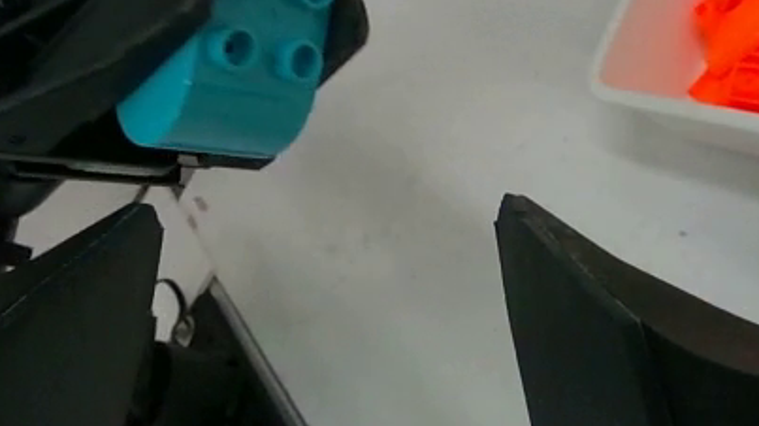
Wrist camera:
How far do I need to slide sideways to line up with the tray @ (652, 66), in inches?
Looks like 5.5 in to the right.
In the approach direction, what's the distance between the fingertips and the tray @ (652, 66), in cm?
14.9 cm ahead.
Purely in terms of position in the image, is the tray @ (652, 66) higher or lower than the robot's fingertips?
In the image, the tray @ (652, 66) appears higher than the robot's fingertips.
